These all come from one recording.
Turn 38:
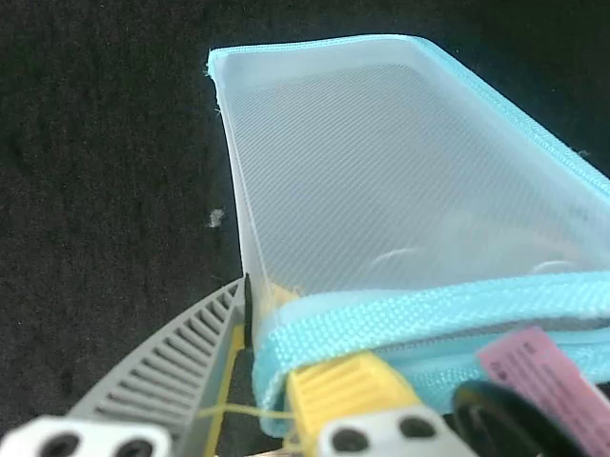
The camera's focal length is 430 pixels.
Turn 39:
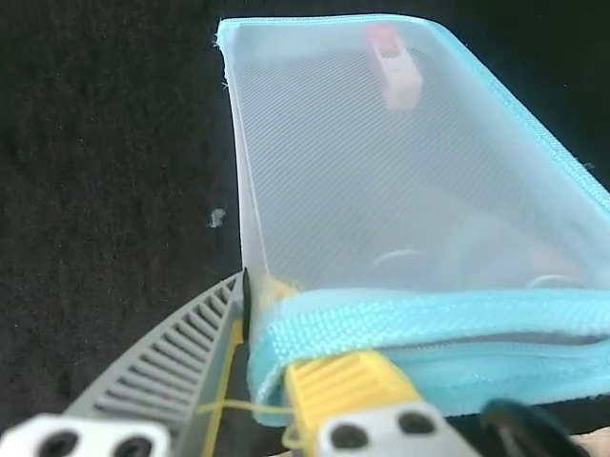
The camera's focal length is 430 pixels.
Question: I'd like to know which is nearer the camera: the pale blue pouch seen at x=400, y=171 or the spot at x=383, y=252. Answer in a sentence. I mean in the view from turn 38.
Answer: Weighing the pale blue pouch seen at x=400, y=171 against the spot at x=383, y=252 for camera distance, the nearer is the spot at x=383, y=252.

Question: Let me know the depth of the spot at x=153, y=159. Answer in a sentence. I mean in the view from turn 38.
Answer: The picture puts the spot at x=153, y=159 at a depth of 34.7 cm.

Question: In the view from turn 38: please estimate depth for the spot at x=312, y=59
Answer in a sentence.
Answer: In camera coordinates, the spot at x=312, y=59 has a depth of 29.4 cm.

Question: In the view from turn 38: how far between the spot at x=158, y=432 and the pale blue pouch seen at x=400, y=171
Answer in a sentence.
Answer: The pale blue pouch seen at x=400, y=171 lies at a distance from the spot at x=158, y=432 of about 20.0 cm.

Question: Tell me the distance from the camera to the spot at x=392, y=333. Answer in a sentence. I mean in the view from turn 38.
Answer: Relative to the camera, the spot at x=392, y=333 sits at a depth of 10.2 cm.

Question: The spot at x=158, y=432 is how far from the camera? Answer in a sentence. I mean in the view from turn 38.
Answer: In camera coordinates, the spot at x=158, y=432 has a depth of 7.3 cm.

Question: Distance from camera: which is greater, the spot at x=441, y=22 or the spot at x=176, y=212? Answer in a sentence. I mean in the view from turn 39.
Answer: Of the spot at x=441, y=22 and the spot at x=176, y=212, the more distant from the viewpoint is the spot at x=441, y=22.

